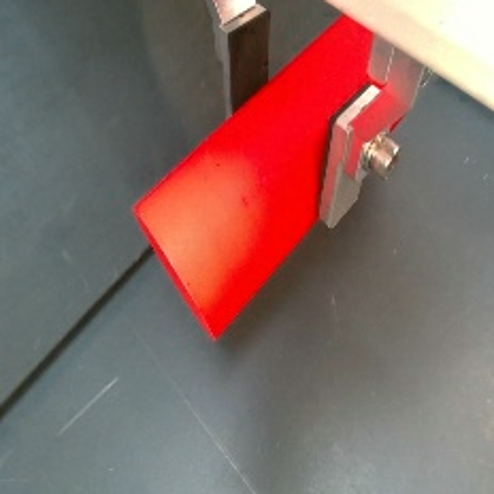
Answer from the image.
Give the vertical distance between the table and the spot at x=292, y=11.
Its height is 35 millimeters.
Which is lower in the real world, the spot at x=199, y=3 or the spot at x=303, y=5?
The spot at x=303, y=5 is lower.
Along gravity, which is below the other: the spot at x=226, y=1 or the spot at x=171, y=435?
The spot at x=171, y=435 is lower.
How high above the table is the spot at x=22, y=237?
Its height is 38 millimeters.
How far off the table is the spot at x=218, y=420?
Its height is 0 millimeters.
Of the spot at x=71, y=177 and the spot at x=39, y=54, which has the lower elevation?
The spot at x=71, y=177 is lower.
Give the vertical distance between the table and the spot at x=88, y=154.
Its height is 44 millimeters.
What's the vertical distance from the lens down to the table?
It's 167 millimeters up.
